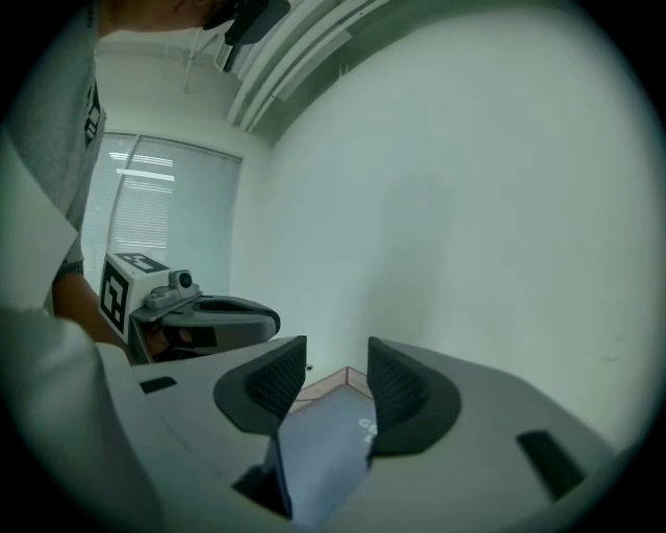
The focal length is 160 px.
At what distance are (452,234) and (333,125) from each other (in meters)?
0.810

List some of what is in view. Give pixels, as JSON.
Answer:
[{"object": "organizer", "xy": [338, 376]}, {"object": "notebook cover", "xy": [323, 447]}]

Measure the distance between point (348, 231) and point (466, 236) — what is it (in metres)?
0.402

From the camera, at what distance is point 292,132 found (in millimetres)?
1024

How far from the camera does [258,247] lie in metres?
1.225

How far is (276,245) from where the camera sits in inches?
39.99

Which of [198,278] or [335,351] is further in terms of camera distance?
[198,278]

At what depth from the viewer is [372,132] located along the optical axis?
0.521 m

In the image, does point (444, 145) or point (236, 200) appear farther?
point (236, 200)

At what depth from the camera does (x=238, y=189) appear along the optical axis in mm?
1185

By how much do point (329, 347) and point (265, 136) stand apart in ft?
6.266

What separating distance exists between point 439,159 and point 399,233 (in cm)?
26.2

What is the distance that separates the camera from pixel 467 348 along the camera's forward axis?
0.313 metres

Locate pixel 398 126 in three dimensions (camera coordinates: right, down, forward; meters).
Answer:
(0.237, -0.500, 0.441)

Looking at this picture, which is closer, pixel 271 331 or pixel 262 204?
pixel 271 331

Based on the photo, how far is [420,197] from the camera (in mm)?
414

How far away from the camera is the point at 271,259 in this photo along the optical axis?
1052 mm

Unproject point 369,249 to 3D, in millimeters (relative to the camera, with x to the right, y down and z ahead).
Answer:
(128, -49, 538)
